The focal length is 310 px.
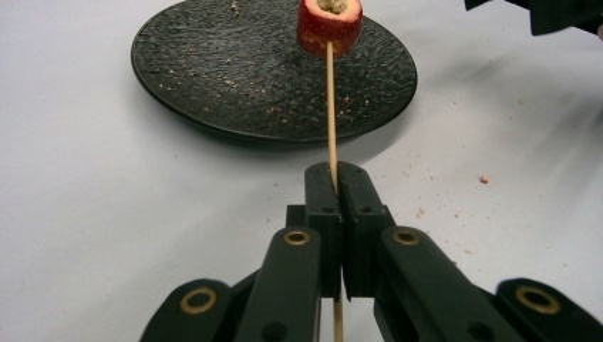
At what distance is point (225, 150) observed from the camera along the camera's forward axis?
0.19 meters

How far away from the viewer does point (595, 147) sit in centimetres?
23.3

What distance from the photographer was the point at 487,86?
0.28 metres

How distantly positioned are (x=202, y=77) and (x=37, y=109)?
0.336 feet

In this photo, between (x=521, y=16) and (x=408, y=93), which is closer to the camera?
(x=408, y=93)

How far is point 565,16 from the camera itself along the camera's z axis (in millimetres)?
155

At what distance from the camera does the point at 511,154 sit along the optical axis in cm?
21.6

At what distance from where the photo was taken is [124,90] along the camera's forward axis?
213mm

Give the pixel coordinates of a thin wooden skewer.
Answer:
[330,107]

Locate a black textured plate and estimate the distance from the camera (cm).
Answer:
(214, 71), 22.0 cm

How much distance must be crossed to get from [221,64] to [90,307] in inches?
6.77

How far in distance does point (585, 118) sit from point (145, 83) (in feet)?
1.12

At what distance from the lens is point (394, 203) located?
0.17 metres

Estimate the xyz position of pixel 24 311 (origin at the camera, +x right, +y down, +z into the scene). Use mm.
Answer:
(-107, 55, 119)

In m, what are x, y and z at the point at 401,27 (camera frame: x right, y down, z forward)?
(0.112, -0.156, 0.336)

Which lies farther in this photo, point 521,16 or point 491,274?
point 521,16

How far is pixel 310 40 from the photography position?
127mm

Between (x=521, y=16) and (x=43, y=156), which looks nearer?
(x=43, y=156)

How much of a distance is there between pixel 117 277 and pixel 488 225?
0.19m
